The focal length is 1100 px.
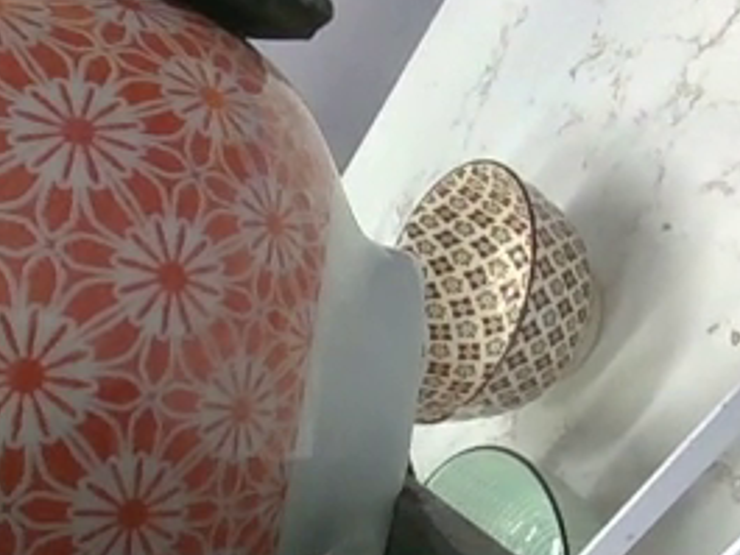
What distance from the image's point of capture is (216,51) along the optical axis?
0.132 m

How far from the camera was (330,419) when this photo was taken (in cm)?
12.5

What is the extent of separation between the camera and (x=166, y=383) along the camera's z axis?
10.8cm

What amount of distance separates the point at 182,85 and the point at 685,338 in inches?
14.02

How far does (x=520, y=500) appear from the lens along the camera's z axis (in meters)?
0.417

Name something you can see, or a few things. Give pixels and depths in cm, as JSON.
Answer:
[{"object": "orange-red floral bowl", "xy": [107, 319], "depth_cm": 10.6}]

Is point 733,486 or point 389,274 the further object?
point 733,486

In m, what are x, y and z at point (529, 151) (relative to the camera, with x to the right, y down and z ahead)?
(0.076, -0.061, 0.573)

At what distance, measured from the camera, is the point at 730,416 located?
27.0 centimetres

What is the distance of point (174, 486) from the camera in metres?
0.109

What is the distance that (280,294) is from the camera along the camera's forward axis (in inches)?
4.74

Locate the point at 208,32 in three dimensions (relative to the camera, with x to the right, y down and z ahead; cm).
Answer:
(-2.0, -3.0, 13.5)

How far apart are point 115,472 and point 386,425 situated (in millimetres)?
39

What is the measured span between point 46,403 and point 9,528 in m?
0.013

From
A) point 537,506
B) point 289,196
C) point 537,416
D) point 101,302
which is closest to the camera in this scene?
point 101,302

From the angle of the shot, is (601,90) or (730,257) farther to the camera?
(601,90)

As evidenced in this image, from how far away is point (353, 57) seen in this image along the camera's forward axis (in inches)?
30.94
